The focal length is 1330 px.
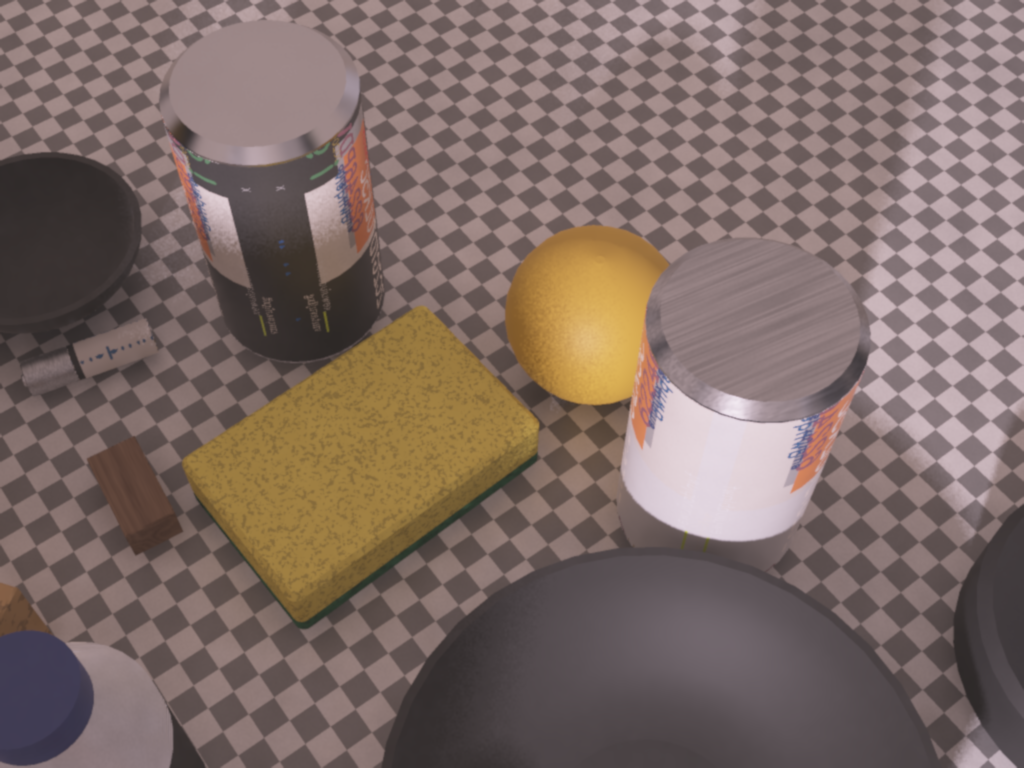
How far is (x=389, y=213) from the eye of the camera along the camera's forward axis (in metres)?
0.56

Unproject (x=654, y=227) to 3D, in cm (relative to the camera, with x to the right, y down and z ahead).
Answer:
(6.0, -6.6, 56.1)

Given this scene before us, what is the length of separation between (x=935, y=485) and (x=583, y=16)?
0.28 meters

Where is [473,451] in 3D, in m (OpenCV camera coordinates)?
(-0.014, 0.024, 0.470)

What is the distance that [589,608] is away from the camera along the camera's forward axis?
439 mm

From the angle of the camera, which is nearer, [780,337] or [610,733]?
[780,337]

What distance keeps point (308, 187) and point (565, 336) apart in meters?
0.10

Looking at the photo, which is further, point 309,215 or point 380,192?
point 380,192

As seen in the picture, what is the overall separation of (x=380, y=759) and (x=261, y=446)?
0.381 ft

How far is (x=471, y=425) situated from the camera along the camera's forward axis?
0.48 metres

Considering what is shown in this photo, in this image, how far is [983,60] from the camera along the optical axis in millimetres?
616

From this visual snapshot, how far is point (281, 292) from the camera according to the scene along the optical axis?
0.48 meters

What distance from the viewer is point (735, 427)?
0.38 m

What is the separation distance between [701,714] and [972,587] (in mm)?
101

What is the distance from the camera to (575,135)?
589mm

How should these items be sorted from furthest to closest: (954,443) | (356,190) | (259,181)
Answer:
(954,443)
(356,190)
(259,181)

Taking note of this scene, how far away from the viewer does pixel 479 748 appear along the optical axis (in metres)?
0.43
